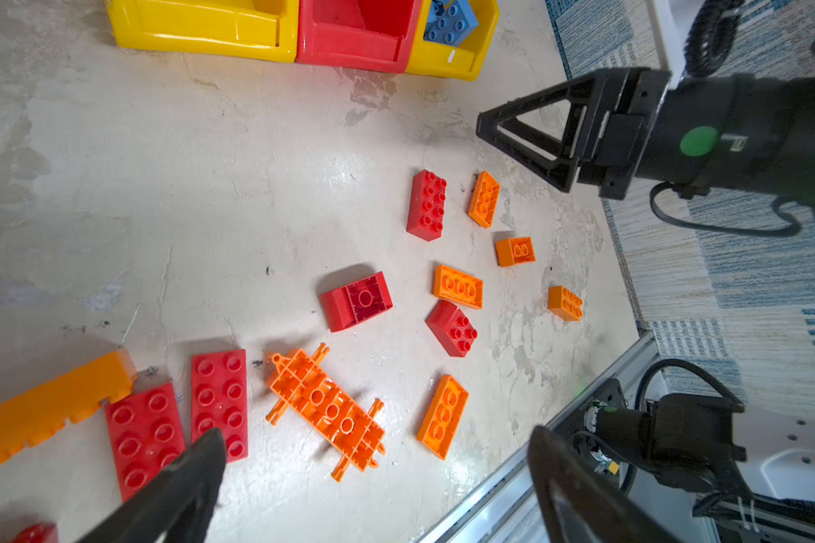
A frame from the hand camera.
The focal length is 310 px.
To the gripper's fingertips, which is closer: the red bin at (352, 33) or the blue brick at (455, 25)?
Answer:
red bin
Which 3D move takes the blue brick at (455, 25) to the yellow bin at (224, 27), stated as camera left/right, up/down and forward/back distances? (Unit: mm) Positive means right and down and forward.
Answer:
[-193, +99, -133]
